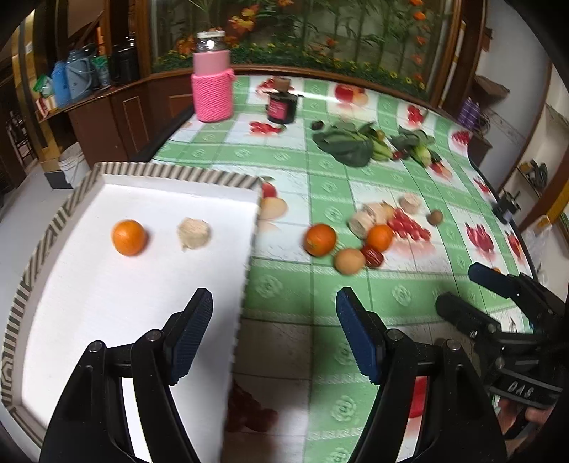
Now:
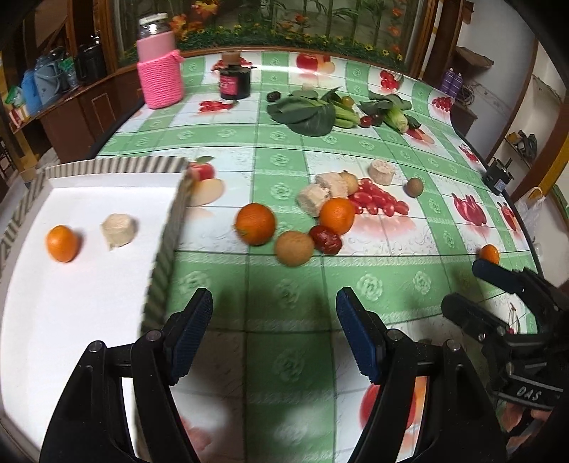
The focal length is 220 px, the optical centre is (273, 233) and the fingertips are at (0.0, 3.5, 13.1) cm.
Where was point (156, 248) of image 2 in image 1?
[248, 253]
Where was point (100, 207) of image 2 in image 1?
[163, 209]
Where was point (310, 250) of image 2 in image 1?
[362, 263]
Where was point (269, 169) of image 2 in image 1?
[322, 194]
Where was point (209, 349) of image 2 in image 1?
[284, 339]
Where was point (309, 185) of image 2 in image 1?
[357, 212]
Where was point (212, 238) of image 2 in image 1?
[280, 249]
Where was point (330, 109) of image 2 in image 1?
[369, 145]
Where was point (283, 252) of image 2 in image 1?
[342, 264]
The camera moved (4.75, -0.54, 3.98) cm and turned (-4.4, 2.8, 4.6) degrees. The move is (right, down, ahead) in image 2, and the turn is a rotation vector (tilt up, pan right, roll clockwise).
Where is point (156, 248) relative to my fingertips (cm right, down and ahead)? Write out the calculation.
Match in image 1: (248, 253)
Lens distortion: too large to triangulate
Depth: about 12.4 cm
Right of the camera: about -7.4 cm
Down from the camera: about 0.9 cm
From the fingertips = (right, down, depth) - fingertips = (-7.4, 0.9, 12.4) - (0.0, 3.5, 13.1) = (-7.4, -2.6, -0.7) cm
Would closing now pinch that exact spot? no
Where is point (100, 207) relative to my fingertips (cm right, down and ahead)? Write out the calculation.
Match in image 1: (163, 209)
Lens distortion: too large to triangulate
Depth: about 17.3 cm
Right of the camera: about -17.9 cm
Down from the camera: about -2.7 cm
From the fingertips = (right, down, depth) - fingertips = (-17.9, -2.7, 17.3) - (0.0, 3.5, 13.1) = (-17.9, -6.2, 4.2) cm
Would closing now pinch that exact spot? no
